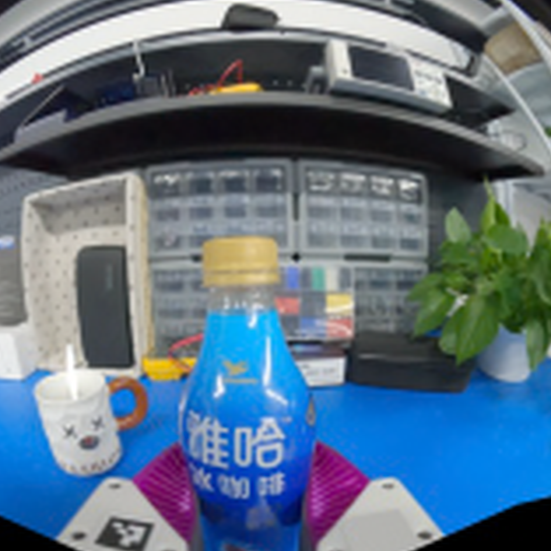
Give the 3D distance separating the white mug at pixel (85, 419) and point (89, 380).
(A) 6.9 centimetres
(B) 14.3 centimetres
A

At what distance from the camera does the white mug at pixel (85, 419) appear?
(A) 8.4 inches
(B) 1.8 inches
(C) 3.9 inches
A

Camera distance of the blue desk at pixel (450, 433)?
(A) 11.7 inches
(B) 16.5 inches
A

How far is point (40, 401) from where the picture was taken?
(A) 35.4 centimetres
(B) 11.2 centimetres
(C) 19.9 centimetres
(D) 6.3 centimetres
C

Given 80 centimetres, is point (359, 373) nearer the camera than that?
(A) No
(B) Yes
B

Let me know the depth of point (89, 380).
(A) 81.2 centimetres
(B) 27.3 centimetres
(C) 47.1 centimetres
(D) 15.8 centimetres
B

